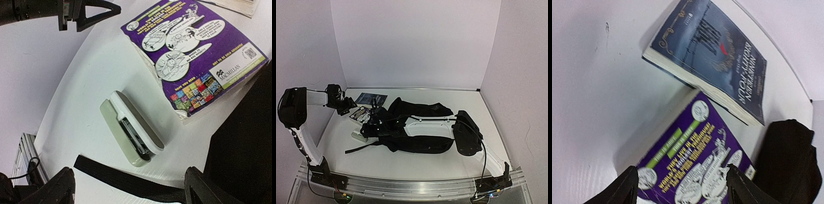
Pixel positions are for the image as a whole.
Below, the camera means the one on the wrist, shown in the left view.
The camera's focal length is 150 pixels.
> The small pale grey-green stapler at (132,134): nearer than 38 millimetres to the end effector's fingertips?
Nope.
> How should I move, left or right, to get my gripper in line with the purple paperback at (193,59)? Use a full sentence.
To grasp the purple paperback at (193,59), the jaws have to slide right.
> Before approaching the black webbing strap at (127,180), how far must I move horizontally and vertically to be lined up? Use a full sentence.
To line the gripper up with the black webbing strap at (127,180), it should move 9 millimetres to the left and 89 millimetres down.
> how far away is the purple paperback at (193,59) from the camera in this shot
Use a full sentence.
The distance between the lens and the purple paperback at (193,59) is 158 millimetres.
